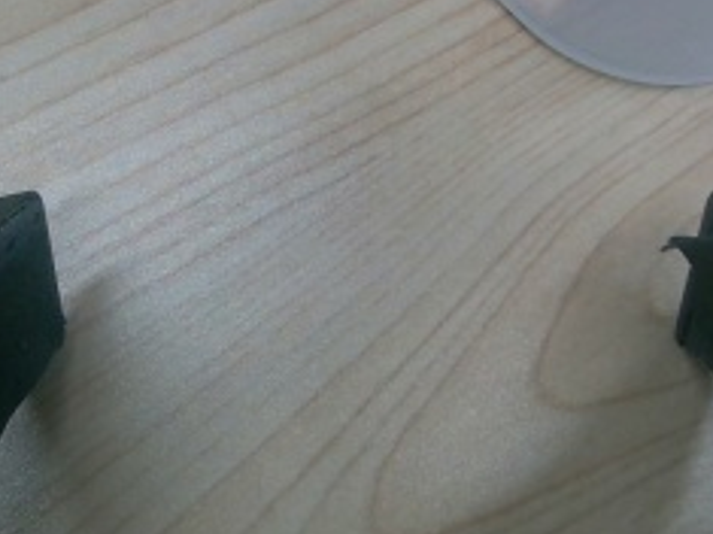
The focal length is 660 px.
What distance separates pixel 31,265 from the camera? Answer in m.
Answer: 0.078 meters
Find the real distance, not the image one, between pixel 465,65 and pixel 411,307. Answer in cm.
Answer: 4.6 centimeters
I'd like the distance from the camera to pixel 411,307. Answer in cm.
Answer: 10.1 centimeters
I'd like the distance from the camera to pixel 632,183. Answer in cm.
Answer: 11.1 centimeters
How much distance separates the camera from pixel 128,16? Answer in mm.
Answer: 115 millimeters
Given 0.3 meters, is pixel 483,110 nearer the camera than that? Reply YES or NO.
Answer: YES
